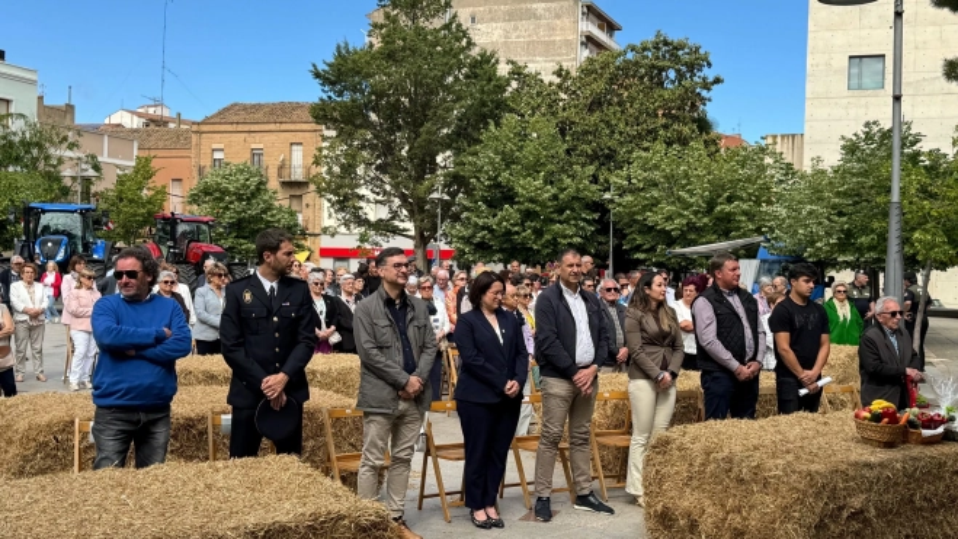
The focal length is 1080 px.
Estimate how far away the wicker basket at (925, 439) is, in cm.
723.4
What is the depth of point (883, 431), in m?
7.066
